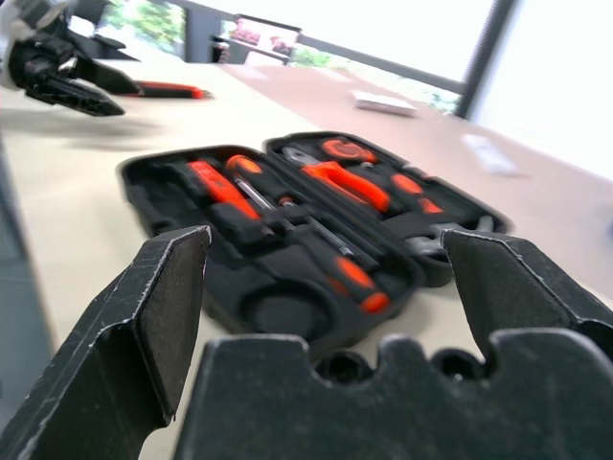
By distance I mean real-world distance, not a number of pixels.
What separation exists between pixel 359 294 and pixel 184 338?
0.182 metres

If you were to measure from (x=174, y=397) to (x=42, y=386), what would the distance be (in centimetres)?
2.4

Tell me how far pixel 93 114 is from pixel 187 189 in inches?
7.85

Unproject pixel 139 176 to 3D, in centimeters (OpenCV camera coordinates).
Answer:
(-14.3, -4.7, 33.3)

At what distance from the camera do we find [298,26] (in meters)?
1.093

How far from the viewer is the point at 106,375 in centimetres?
5.6

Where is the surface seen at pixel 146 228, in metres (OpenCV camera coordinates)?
(-0.117, -0.001, 0.285)

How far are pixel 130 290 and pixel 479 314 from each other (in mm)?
72

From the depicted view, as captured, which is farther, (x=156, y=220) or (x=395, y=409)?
(x=156, y=220)

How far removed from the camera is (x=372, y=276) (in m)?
0.275

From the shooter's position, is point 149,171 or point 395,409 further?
point 149,171

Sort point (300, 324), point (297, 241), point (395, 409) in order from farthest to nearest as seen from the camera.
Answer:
point (297, 241)
point (300, 324)
point (395, 409)

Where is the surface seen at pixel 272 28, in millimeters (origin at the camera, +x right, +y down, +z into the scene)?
(-83, -581, 1085)

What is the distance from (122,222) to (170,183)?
2.30 inches

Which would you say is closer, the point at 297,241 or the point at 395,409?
the point at 395,409

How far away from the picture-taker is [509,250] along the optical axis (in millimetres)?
73

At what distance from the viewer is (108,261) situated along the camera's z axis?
269 mm

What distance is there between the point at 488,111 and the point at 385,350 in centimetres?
87.2

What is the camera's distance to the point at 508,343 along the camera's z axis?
0.167ft

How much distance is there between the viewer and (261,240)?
0.286 m

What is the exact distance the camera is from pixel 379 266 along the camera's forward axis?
283mm

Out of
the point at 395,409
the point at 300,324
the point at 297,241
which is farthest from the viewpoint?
the point at 297,241

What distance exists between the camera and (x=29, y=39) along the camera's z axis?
39.9 centimetres
